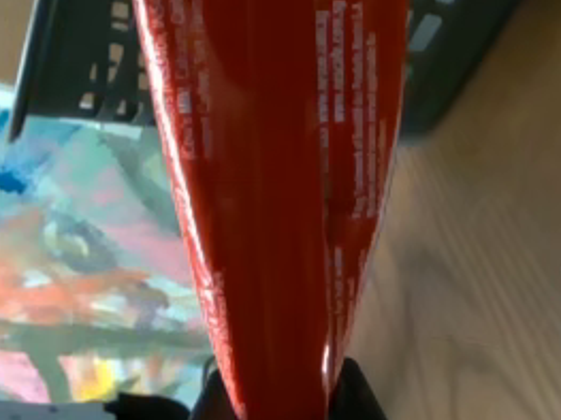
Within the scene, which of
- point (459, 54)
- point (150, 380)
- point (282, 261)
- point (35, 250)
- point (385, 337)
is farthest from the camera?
point (150, 380)

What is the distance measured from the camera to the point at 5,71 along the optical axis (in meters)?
0.877

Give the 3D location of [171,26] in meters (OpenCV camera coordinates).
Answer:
(-0.011, -0.018, 0.068)

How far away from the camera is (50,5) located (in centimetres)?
34.9

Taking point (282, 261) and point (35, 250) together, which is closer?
point (282, 261)

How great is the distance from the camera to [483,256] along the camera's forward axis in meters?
0.423

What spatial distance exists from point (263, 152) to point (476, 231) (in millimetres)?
381

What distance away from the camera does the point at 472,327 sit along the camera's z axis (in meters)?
0.420

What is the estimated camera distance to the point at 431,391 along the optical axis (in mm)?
443

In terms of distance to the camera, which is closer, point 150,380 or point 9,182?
point 9,182

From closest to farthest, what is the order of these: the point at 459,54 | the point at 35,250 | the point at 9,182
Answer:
the point at 459,54 → the point at 9,182 → the point at 35,250

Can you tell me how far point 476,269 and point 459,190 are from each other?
2.25 inches

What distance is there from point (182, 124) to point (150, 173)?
0.991m

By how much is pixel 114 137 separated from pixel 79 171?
7.7 centimetres

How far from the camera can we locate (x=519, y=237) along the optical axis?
0.397m

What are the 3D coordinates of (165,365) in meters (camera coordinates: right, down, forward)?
(-0.216, 0.290, 1.313)

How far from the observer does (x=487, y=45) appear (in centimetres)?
45.3

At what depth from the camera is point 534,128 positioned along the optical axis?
0.401 meters

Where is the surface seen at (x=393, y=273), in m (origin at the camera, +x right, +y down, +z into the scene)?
(0.082, 0.046, 0.509)

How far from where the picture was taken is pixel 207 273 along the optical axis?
0.077m

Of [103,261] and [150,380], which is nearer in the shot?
[103,261]

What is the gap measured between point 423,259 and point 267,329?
41.3cm
